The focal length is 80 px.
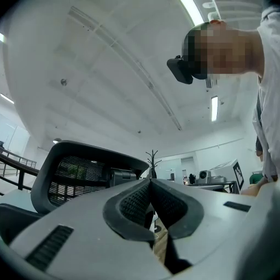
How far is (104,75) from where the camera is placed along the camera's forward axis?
1.961 meters

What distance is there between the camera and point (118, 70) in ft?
6.115

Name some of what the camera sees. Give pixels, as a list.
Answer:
- coat stand (152, 161)

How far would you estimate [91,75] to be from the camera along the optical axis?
190.3cm

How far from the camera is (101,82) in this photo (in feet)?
6.985
